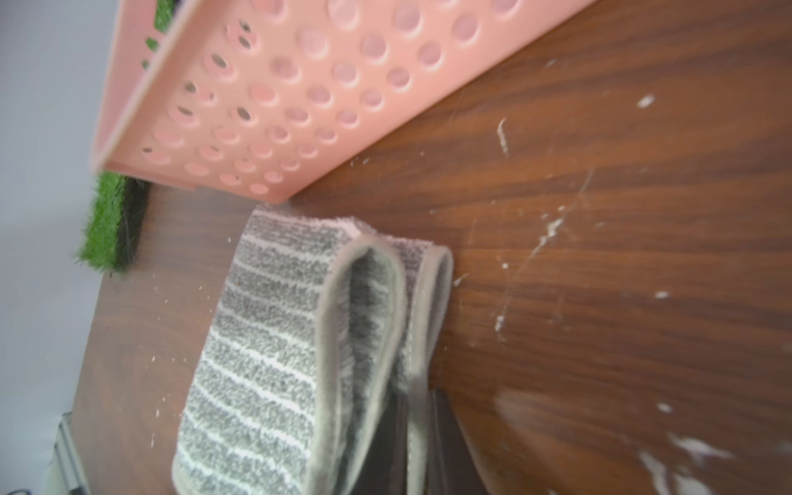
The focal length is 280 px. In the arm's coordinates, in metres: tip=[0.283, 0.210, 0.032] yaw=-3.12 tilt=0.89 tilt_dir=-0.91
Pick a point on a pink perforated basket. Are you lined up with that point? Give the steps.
Pink perforated basket: pixel (273, 85)
Spot straight below the gripper: (433, 394)
Error right in the picture ≈ -0.033 m
Error up in the picture ≈ 0.109 m
Picture right, in the arm's axes = (cos(yaw), sin(yaw)) = (cos(-3.12), sin(-3.12)) = (-1.000, -0.022)
Picture up, in the arm's axes = (-sin(yaw), cos(yaw)) = (0.022, -1.000)
Move = error right · picture right + error up · picture up = -0.033 · (-1.000, -0.022) + 0.109 · (0.022, -1.000) = (0.035, -0.108) m
Goal = tip + move = (0.283, 0.210) + (0.035, -0.108) = (0.318, 0.102) m
Length of the move = √(0.035² + (-0.108)²) = 0.114 m
Lined up (within 0.02 m)? 0.114 ≥ 0.02, so no
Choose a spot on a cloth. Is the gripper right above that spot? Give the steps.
Cloth: pixel (293, 359)
Spot straight below the gripper: (433, 394)
Error right in the picture ≈ -0.045 m
Error up in the picture ≈ 0.012 m
Picture right, in the arm's axes = (cos(yaw), sin(yaw)) = (cos(-3.12), sin(-3.12)) = (-1.000, -0.022)
Picture up, in the arm's axes = (-sin(yaw), cos(yaw)) = (0.022, -1.000)
Move = error right · picture right + error up · picture up = -0.045 · (-1.000, -0.022) + 0.012 · (0.022, -1.000) = (0.045, -0.011) m
Goal = tip + move = (0.283, 0.210) + (0.045, -0.011) = (0.328, 0.199) m
Length of the move = √(0.045² + (-0.011)²) = 0.046 m
Lined up (within 0.02 m)? 0.046 ≥ 0.02, so no
